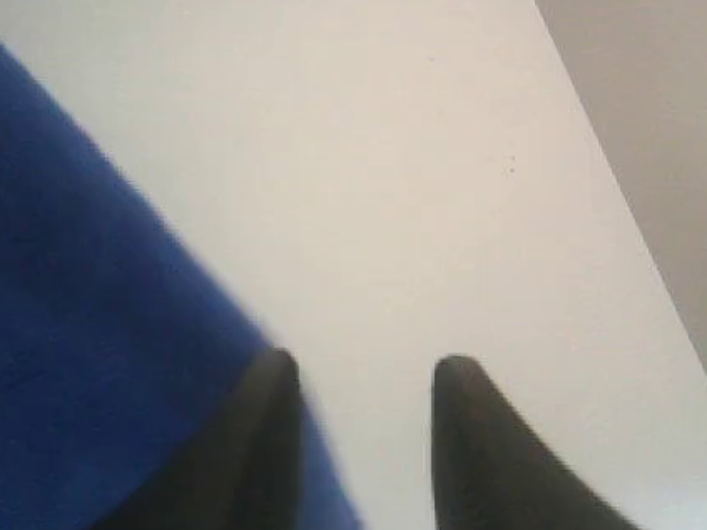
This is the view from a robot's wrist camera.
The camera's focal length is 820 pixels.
Operator: Estimate the true distance between the surface at (301, 174) and the surface at (654, 413). Tell me briefly.
Robot: Best guess: 24.2 centimeters.
Operator: Is the surface at (152, 393) set back farther from the camera than the surface at (266, 35)?
Robot: no
Operator: Tell me how far into the scene the surface at (654, 413) sits, measured from the camera. Tell me briefly.
Robot: 41.3 centimeters from the camera.
Operator: Looking at this photo, is the surface at (301, 174) or the surface at (69, 20) farther from where the picture was taken? Tell me briefly.
Robot: It would be the surface at (301, 174).
Operator: Does the surface at (268, 512) or the surface at (283, 81) sit farther from the camera? Tell me briefly.
Robot: It's the surface at (283, 81).
Operator: Let me check the distance from the surface at (152, 393) to the surface at (283, 81). Tell me briefly.
Robot: ~12.7 centimeters
